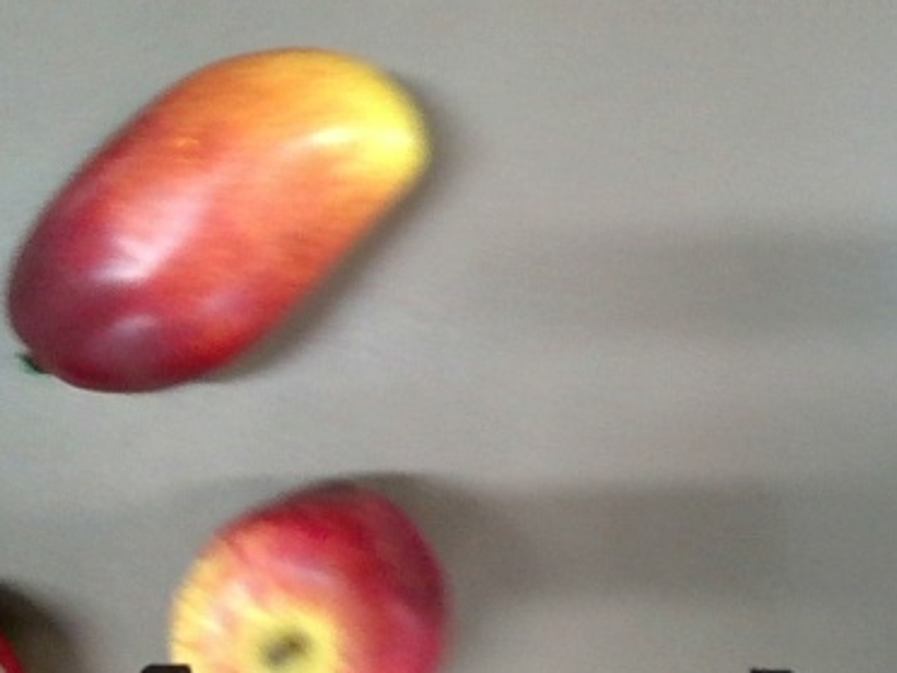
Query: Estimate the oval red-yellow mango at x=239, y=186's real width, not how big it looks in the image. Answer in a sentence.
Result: I'd estimate 6.2 centimetres.
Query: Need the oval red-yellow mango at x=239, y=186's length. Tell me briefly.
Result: Roughly 11.7 centimetres.
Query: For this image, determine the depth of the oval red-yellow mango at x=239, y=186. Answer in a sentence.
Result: It's about 23.1 centimetres away.
